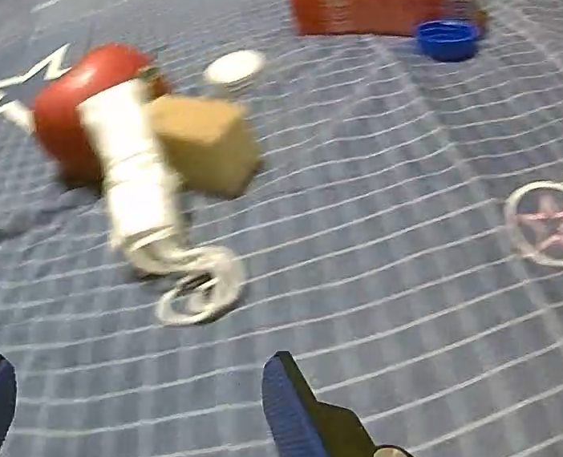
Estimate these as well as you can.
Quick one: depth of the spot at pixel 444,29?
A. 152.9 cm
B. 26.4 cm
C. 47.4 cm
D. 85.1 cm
B. 26.4 cm
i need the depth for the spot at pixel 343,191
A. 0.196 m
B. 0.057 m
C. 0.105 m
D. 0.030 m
A. 0.196 m
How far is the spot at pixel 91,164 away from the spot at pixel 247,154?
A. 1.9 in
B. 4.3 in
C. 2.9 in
C. 2.9 in
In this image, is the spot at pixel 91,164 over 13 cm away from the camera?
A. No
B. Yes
B. Yes
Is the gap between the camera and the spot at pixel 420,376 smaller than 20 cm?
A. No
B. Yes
B. Yes
